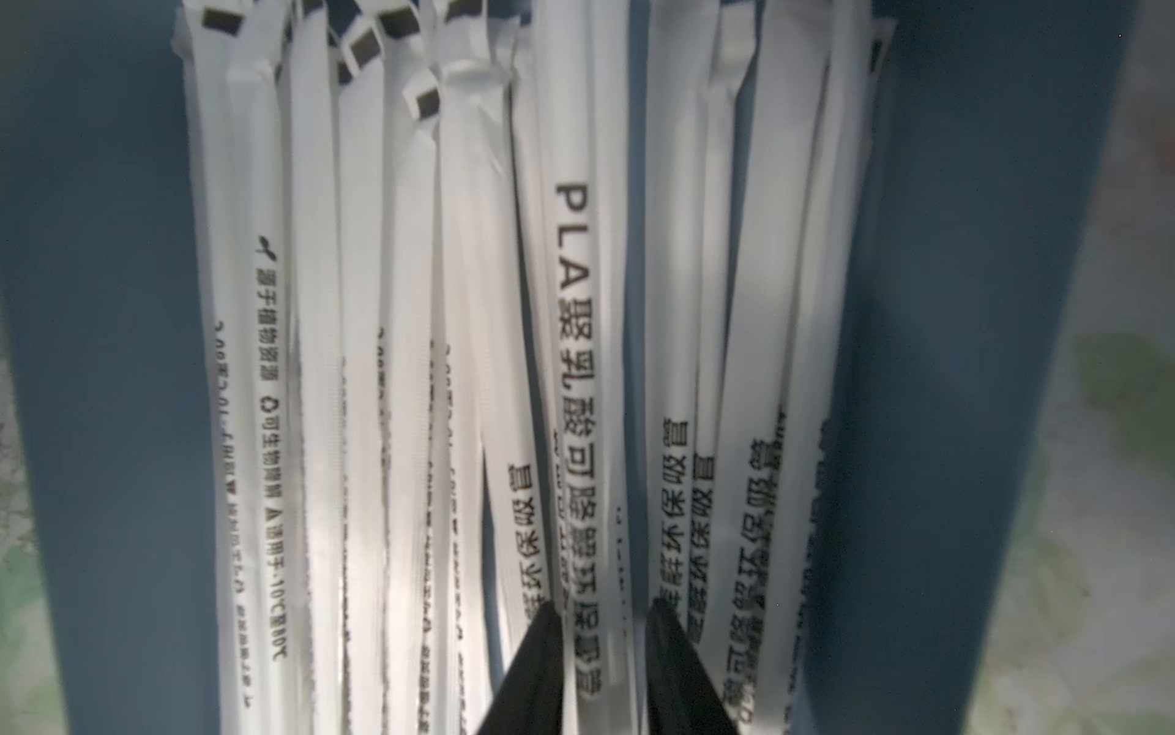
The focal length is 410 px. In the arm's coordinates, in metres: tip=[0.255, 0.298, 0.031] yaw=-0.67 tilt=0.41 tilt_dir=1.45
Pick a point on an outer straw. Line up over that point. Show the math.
Outer straw: pixel (793, 39)
Spot straight below the gripper: (591, 612)
Error right in the picture: about 0.039 m
Error up in the picture: about 0.114 m
Picture right, in the arm's axes = (cos(yaw), sin(yaw)) = (cos(-0.67), sin(-0.67)) = (0.784, -0.621)
Picture up, in the arm's axes = (-sin(yaw), cos(yaw)) = (0.621, 0.784)
Move = error right * picture right + error up * picture up = 0.039 * (0.784, -0.621) + 0.114 * (0.621, 0.784) = (0.101, 0.065) m
New position = tip + move = (0.255, 0.298) + (0.101, 0.065) = (0.356, 0.363) m
Distance to move = sqrt(0.101^2 + 0.065^2) = 0.120 m
Lined up before moving (within 0.02 m)? 0.120 >= 0.02, so no
